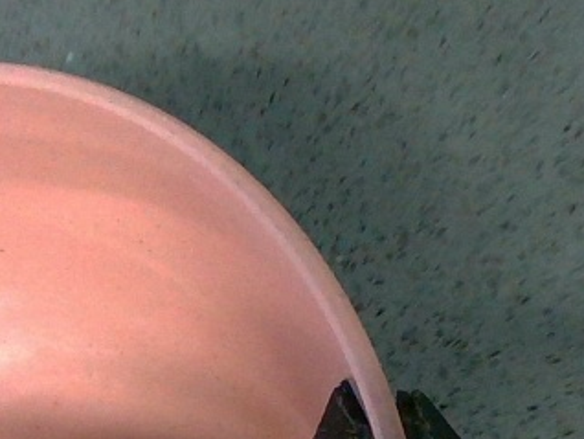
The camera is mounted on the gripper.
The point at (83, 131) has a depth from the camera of 10.2 centimetres.
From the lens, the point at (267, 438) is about 12.8 centimetres away.
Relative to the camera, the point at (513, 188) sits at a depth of 20.5 centimetres.
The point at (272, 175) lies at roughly 22.3 centimetres from the camera.
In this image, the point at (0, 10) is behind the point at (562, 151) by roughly 6.4 centimetres.
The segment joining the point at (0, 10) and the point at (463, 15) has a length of 16.6 centimetres.
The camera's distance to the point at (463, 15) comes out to 22.9 centimetres.
